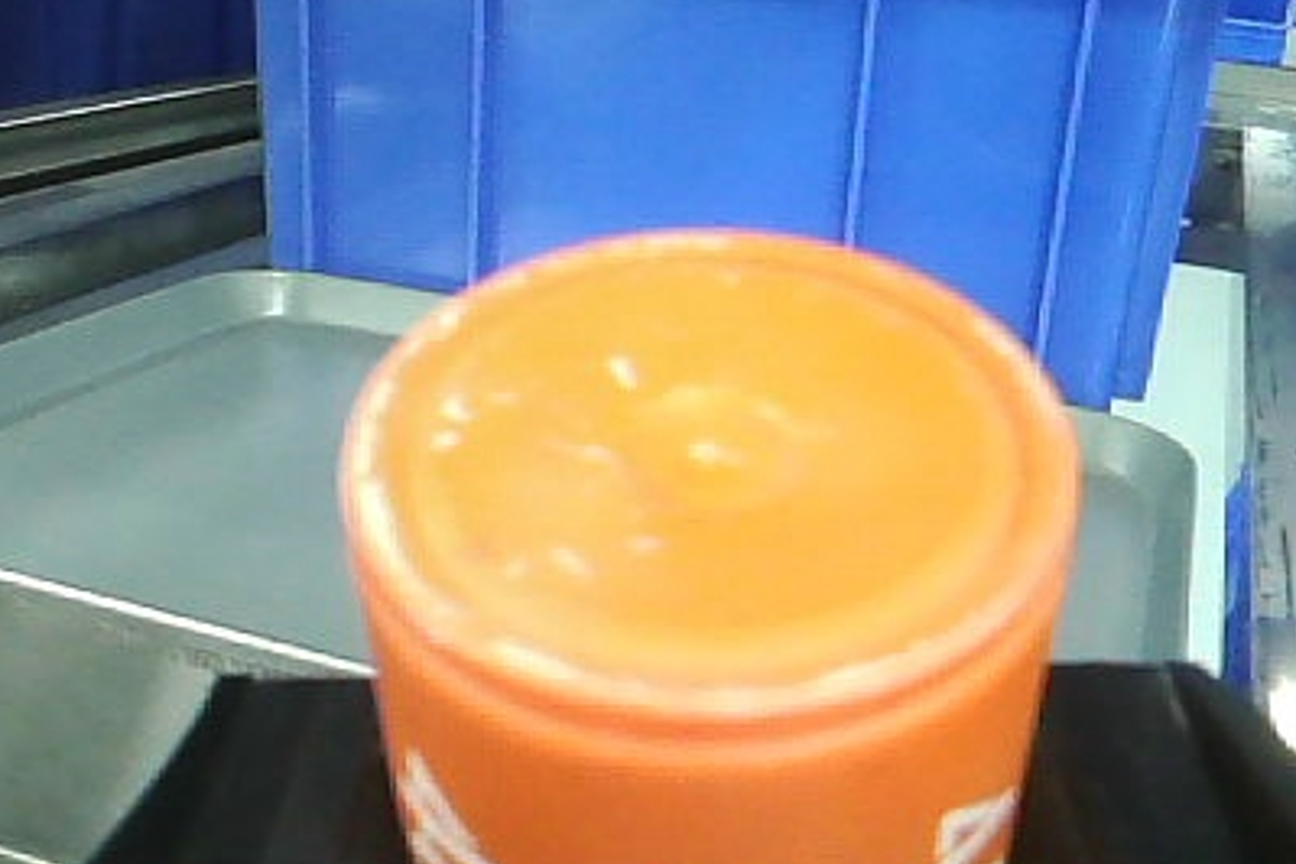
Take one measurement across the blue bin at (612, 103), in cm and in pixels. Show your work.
Actual size ~ 32.7 cm
Opposite edges: (260, 68), (1197, 162)
Size in pixels = sqrt((1197 - 260)**2 + (162 - 68)**2) = 942 px
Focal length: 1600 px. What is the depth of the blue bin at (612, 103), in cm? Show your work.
Distance = focal length * actual size / size in pixels = 1600 * 32.7 / 942 = 55.5 cm
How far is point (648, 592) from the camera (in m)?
0.084
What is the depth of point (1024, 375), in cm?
9.8
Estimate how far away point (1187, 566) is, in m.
0.438
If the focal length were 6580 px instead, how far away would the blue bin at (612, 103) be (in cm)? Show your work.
Distance = focal length * actual size / size in pixels = 6580 * 32.7 / 942 = 228.4 cm
